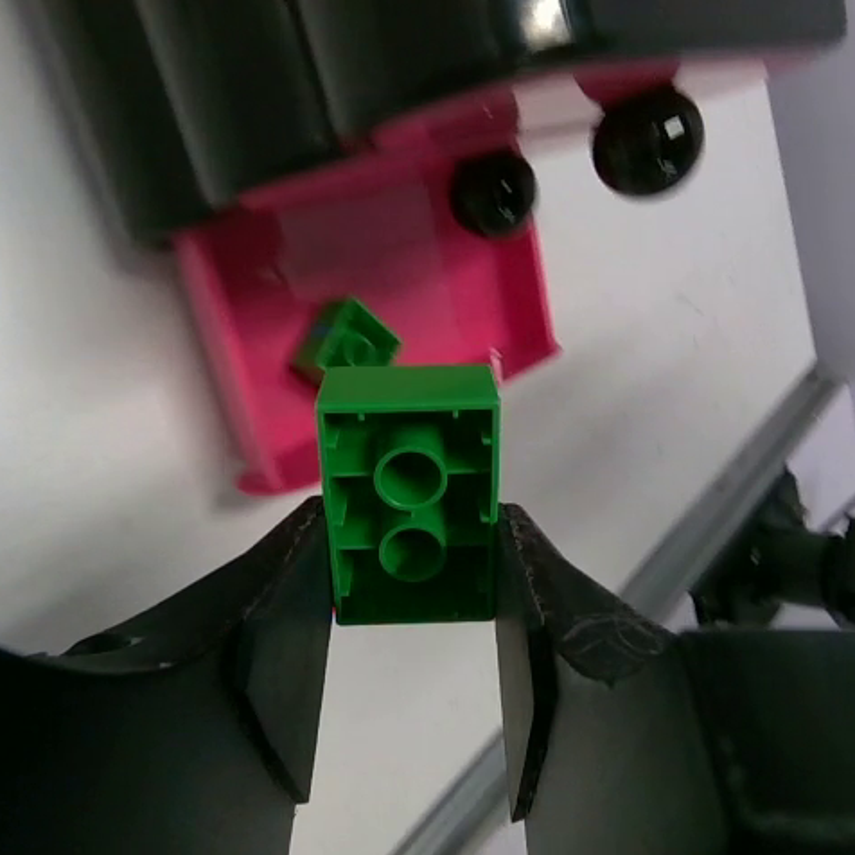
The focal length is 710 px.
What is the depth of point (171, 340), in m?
0.26
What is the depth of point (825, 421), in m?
0.71
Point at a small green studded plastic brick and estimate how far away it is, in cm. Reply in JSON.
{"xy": [408, 435], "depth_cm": 12.8}
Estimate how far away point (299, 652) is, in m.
0.11
